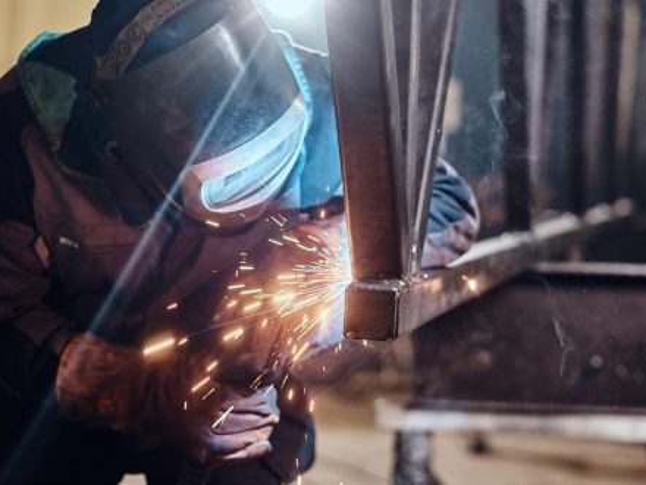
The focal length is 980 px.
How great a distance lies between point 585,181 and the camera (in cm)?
325

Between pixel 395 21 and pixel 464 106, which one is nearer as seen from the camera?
pixel 395 21

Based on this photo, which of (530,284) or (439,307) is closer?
(439,307)

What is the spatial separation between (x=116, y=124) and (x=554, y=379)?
1391 millimetres

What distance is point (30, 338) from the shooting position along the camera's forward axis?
5.24 feet

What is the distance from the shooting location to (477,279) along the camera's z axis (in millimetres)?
1632

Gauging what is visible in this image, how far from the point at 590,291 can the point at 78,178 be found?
51.5 inches

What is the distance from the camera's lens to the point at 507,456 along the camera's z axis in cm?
461

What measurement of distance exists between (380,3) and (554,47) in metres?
1.76

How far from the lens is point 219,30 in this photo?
1437 millimetres

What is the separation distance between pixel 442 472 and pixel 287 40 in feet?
10.0

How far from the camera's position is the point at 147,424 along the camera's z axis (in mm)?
1490

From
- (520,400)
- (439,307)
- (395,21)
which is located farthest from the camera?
(520,400)

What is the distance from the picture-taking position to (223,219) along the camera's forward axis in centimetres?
154

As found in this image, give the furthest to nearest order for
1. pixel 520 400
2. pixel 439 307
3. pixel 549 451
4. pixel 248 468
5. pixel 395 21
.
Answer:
pixel 549 451
pixel 520 400
pixel 248 468
pixel 439 307
pixel 395 21

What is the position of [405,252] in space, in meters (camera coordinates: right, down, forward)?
(0.10, 0.01, 1.16)

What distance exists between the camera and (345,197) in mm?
1108

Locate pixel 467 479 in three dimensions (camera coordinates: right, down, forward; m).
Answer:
(0.63, 1.03, 4.23)

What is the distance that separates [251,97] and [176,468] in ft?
2.14

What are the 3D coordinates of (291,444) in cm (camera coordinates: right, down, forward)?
(-5, 35, 170)

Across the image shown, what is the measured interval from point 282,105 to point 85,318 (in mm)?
510

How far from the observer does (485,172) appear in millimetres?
2185

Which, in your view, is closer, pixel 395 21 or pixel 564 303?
pixel 395 21
